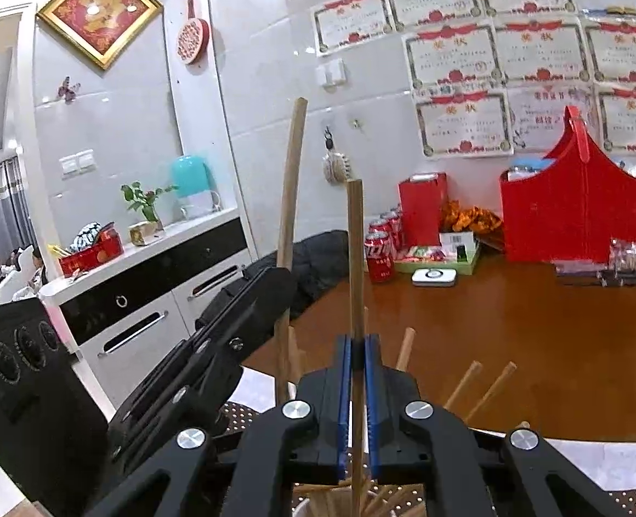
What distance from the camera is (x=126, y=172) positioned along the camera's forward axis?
4.363ft

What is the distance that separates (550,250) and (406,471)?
0.816 m

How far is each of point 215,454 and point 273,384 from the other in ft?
1.584

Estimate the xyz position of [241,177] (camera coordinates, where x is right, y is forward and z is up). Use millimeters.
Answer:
(-342, 1443, 355)

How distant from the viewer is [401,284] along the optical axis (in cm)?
77.5

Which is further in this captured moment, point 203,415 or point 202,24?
point 202,24

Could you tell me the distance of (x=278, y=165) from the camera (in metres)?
1.304

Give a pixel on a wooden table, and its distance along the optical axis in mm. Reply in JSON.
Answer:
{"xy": [546, 348], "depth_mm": 428}

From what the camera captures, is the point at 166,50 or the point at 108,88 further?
the point at 166,50

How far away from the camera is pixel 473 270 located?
750 millimetres

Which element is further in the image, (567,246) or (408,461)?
(567,246)

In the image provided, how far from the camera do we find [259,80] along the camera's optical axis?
1.199m

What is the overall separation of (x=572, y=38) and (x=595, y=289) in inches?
26.69

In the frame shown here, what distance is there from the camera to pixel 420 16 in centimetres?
78.7

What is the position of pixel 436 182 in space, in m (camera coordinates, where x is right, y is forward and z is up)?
(0.323, 0.877, 0.212)

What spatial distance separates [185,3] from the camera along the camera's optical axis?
3.938 ft

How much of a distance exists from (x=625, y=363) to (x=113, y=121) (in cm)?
183.6

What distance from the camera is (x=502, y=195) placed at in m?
0.711

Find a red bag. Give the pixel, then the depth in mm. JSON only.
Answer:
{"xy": [574, 211], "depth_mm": 600}
